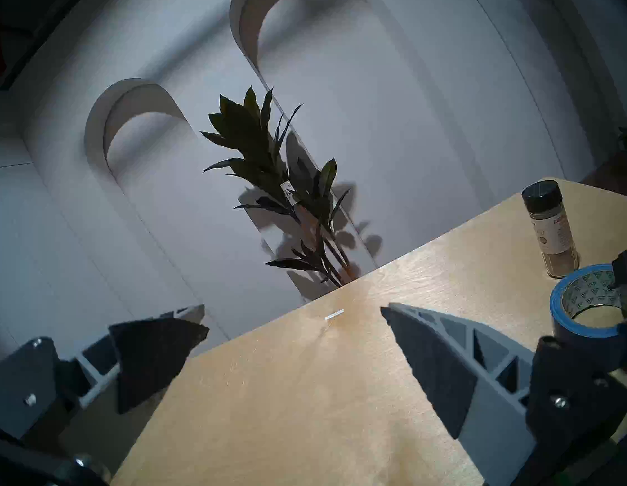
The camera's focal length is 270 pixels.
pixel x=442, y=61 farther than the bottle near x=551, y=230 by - 3.4 ft.
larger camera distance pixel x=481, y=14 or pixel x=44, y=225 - Pixel x=44, y=225.
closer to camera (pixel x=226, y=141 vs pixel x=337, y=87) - Pixel x=226, y=141.
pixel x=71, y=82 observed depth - 4.7 ft.
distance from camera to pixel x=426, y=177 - 5.5 ft.
